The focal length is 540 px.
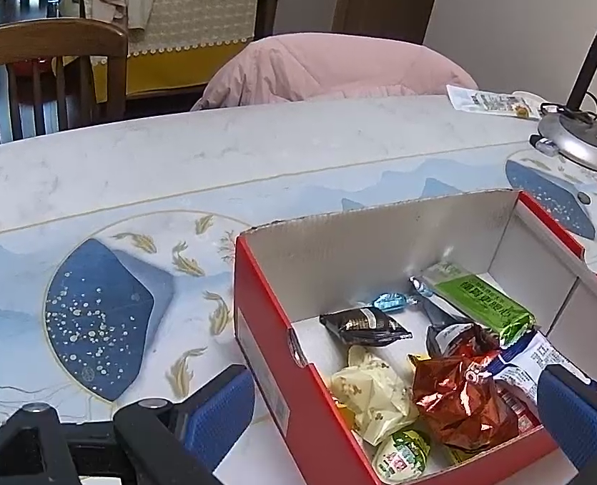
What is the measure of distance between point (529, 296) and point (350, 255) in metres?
0.191

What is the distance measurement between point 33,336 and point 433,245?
365 mm

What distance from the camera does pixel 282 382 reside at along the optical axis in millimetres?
344

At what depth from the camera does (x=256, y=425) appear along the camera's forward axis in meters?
0.380

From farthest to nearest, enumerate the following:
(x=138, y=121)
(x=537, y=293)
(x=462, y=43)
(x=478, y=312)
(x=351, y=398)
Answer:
(x=462, y=43), (x=138, y=121), (x=537, y=293), (x=478, y=312), (x=351, y=398)

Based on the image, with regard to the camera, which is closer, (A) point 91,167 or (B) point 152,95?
(A) point 91,167

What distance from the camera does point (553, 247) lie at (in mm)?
445

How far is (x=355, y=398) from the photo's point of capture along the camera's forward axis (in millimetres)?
371

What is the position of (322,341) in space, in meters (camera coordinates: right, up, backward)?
(0.019, -0.083, -0.448)

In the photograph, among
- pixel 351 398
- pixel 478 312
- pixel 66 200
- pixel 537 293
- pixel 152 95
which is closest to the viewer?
pixel 351 398

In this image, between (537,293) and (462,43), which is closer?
(537,293)

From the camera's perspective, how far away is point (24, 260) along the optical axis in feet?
1.574

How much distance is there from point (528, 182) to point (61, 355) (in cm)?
62.9

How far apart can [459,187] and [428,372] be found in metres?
0.377

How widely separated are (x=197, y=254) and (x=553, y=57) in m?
0.913

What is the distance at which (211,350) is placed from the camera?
1.414 ft

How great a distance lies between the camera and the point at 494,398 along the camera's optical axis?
0.352 meters

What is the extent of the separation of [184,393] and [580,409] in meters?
0.342

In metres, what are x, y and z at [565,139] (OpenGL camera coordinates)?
(0.436, 0.173, -0.796)

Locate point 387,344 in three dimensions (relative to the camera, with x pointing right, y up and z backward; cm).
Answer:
(6.8, -7.9, -40.8)

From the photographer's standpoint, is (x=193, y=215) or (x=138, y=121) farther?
(x=138, y=121)

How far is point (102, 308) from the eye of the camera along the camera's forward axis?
0.449m

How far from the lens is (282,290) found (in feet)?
1.410
